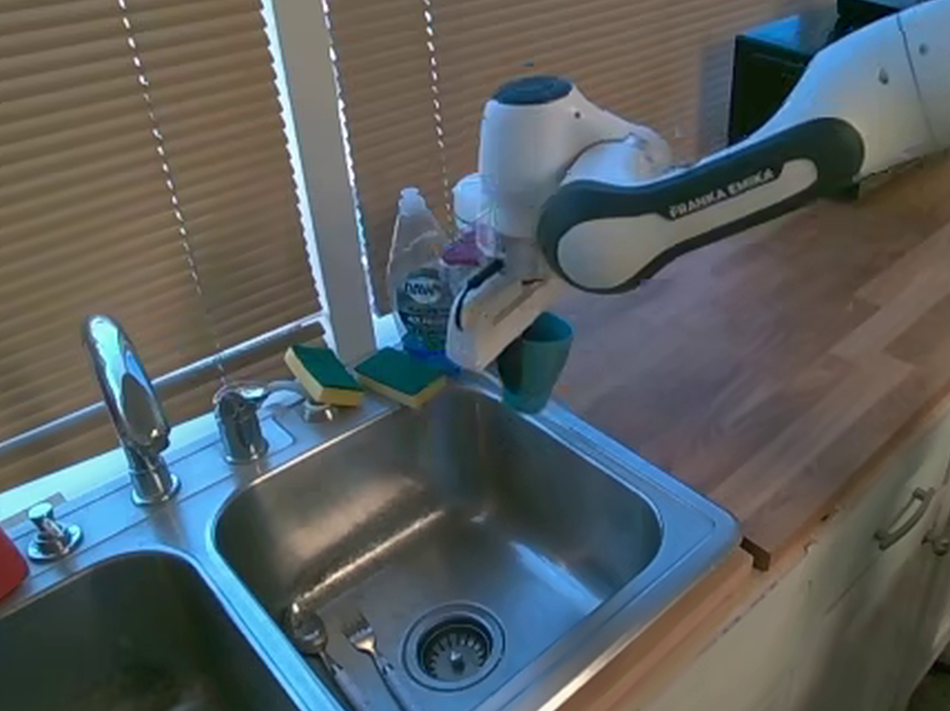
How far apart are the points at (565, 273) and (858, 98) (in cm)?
26.0
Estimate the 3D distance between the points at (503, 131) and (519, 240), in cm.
10.6
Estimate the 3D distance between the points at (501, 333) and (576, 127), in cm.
21.7
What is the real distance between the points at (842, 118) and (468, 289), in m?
0.350
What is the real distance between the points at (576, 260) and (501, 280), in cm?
15.1
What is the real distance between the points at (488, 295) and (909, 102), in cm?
39.0
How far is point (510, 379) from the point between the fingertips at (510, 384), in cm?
2.0
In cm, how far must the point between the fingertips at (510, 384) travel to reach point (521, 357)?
4.7
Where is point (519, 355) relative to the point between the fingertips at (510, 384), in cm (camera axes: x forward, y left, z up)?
-4.0, -1.2, 3.5
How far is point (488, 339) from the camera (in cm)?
83.9
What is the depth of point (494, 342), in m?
0.853
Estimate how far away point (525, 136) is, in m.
0.753
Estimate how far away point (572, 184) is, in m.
0.729
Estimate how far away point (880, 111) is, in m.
0.662
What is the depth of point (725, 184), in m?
0.671
